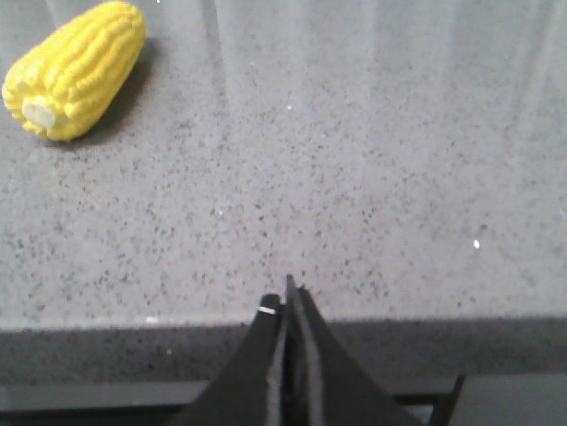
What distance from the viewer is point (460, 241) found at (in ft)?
0.63

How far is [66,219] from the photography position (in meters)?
0.21

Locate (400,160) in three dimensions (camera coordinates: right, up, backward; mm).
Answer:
(62, 28, -240)

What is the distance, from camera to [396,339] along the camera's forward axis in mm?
168

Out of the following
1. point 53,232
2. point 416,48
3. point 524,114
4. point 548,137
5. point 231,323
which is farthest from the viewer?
point 416,48

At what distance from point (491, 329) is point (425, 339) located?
0.077 ft

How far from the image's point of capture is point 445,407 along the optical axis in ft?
0.63

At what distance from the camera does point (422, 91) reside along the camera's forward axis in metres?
0.30

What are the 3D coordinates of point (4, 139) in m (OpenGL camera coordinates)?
(-0.168, 0.044, -0.274)

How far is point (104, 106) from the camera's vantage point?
27.1 cm

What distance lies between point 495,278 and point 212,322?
108 millimetres

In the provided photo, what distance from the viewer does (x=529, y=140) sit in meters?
0.25

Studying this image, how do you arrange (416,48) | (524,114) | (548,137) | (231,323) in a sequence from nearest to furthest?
(231,323), (548,137), (524,114), (416,48)

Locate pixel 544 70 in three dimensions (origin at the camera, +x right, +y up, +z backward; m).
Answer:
(0.180, 0.098, -0.316)

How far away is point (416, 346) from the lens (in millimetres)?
170

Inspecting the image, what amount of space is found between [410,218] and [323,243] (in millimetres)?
42

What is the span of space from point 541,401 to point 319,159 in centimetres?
14.7

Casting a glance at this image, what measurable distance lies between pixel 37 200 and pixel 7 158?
53 mm

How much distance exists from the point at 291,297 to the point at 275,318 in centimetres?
1.4

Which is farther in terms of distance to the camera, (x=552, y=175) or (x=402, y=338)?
(x=552, y=175)

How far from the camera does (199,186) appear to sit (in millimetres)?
230

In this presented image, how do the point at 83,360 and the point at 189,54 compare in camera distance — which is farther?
the point at 189,54
